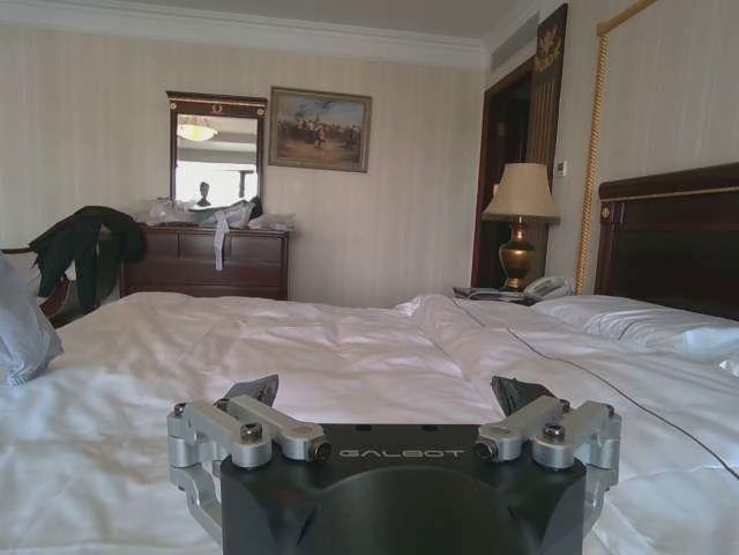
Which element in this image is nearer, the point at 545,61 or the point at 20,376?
the point at 20,376

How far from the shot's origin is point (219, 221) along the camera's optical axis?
316.8cm

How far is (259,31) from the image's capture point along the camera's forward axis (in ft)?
11.626

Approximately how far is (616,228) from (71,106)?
381.1 centimetres

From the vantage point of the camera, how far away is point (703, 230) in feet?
5.283

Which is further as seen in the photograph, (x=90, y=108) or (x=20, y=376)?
(x=90, y=108)

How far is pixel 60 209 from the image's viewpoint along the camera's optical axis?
348.6 centimetres

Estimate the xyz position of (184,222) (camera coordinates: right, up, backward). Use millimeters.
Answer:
(-1284, 409, -3219)

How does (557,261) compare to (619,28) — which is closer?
(619,28)

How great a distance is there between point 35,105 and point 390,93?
2736 millimetres

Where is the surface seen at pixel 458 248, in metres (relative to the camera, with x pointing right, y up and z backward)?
(0.827, 0.278, -3.953)

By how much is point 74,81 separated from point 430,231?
3017 mm

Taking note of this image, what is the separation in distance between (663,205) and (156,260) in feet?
9.856

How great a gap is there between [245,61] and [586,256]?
2896 millimetres

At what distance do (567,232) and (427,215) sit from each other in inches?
58.88

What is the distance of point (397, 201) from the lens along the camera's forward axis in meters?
3.839

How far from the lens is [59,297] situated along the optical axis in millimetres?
2851

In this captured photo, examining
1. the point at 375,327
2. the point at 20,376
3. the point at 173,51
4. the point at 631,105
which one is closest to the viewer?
the point at 20,376

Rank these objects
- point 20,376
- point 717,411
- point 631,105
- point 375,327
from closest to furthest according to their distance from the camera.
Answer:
1. point 717,411
2. point 20,376
3. point 375,327
4. point 631,105

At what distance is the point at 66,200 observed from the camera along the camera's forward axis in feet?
11.430

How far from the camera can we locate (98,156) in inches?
137.14

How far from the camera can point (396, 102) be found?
3740 mm

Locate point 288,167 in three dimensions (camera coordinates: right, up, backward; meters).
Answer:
(-0.620, 0.919, -3.684)
